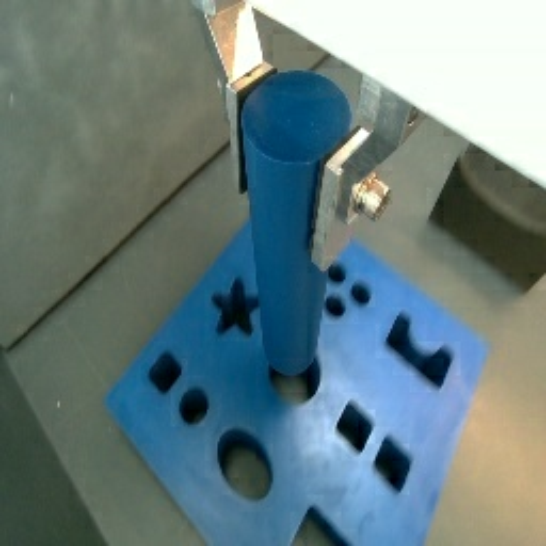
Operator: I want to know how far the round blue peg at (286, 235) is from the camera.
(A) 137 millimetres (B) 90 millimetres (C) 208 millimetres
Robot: (A)
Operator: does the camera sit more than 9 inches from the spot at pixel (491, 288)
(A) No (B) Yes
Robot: (B)
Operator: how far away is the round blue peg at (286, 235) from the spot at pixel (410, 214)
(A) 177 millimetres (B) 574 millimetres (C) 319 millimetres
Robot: (C)
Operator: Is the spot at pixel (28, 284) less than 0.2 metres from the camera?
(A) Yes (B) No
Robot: (B)
